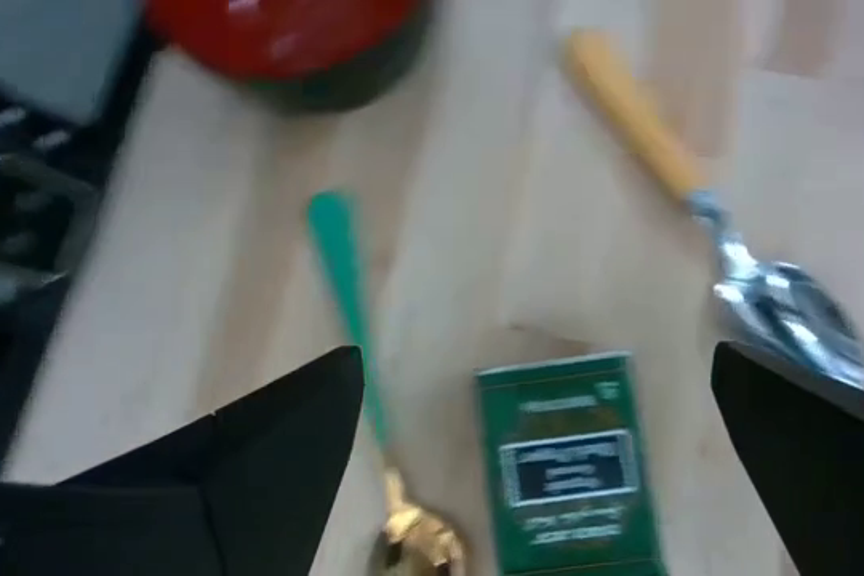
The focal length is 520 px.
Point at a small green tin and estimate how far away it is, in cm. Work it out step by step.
Pixel: (565, 464)
Edge pixels: (488, 483), (644, 462)
Size in the image = sqrt((644 - 488)^2 + (483 - 462)^2) = 157 px
Actual size: about 5.4 cm
Distance = focal length * actual size / size in the image = 520 * 5.4 / 157 = 17.9 cm
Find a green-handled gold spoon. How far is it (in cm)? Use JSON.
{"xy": [420, 549], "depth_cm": 19.2}
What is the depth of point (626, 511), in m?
0.18
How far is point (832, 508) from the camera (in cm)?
7.5
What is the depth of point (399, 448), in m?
0.21
